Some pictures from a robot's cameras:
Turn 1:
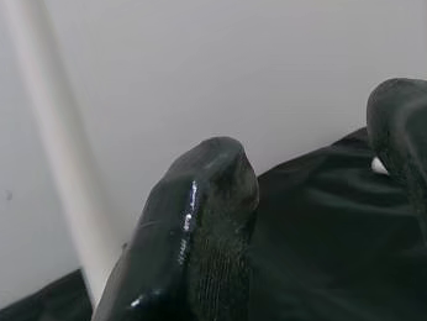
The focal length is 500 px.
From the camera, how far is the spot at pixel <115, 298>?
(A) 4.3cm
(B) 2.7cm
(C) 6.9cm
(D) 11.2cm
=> C
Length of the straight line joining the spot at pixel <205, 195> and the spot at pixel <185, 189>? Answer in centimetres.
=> 0.3cm
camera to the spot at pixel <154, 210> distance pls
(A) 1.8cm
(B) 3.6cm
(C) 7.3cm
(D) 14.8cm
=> C
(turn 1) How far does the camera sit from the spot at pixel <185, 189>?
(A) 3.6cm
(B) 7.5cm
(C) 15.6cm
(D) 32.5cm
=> B
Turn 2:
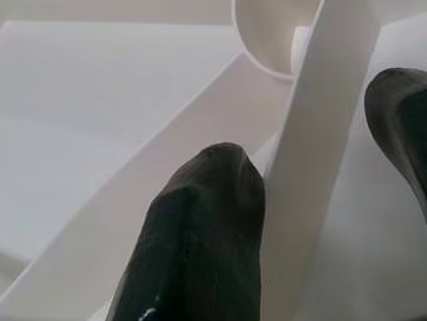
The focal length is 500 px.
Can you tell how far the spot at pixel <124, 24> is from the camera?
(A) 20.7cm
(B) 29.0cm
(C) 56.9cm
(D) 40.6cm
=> A
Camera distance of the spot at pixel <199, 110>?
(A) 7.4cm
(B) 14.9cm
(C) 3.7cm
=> B
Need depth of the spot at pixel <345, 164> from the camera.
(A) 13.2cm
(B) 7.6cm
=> A
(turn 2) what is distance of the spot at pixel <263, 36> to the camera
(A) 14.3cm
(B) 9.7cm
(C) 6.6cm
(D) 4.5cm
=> A
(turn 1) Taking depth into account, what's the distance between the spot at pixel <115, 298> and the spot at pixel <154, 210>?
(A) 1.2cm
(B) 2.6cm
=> A
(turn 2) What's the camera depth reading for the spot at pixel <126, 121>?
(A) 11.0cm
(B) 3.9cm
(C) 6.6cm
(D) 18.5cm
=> D
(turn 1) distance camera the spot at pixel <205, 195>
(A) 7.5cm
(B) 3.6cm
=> A
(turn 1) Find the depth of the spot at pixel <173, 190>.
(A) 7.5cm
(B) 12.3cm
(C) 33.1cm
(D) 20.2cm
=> A
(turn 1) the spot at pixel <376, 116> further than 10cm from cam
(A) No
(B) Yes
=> A
